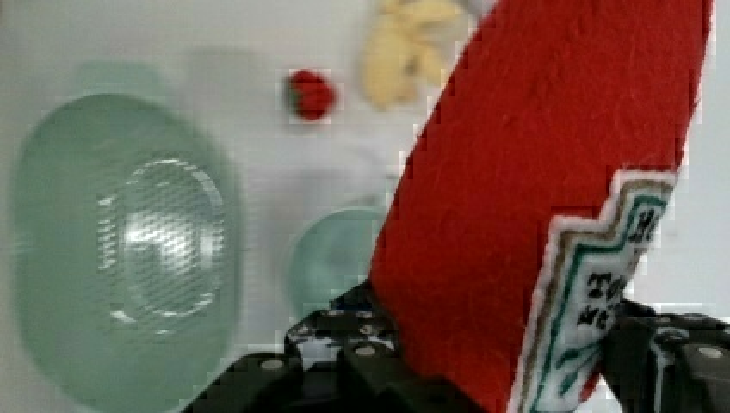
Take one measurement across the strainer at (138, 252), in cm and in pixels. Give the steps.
Actual span: about 18.6 cm
Opposite edges: (18, 252), (240, 252)
Span in pixels = 240 - 18 = 222 px
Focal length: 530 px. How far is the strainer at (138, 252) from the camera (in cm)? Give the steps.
Depth = focal length * actual span / span in pixels = 530 * 18.6 / 222 = 44.4 cm
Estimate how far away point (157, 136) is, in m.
0.467
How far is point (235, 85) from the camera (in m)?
0.464
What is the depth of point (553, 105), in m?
0.115
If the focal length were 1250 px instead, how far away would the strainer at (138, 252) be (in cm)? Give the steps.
Depth = focal length * actual span / span in pixels = 1250 * 18.6 / 222 = 104.7 cm
